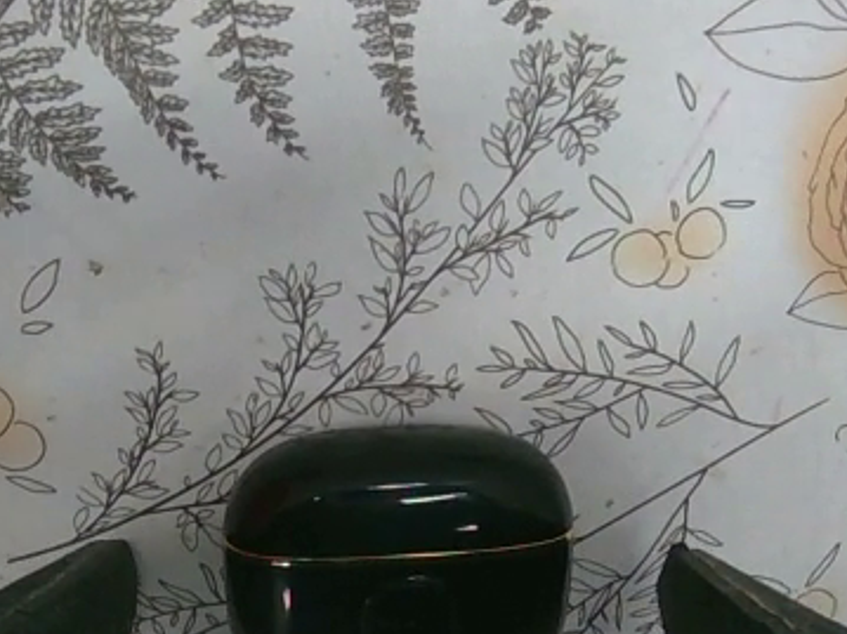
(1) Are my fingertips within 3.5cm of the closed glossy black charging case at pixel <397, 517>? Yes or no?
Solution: Yes
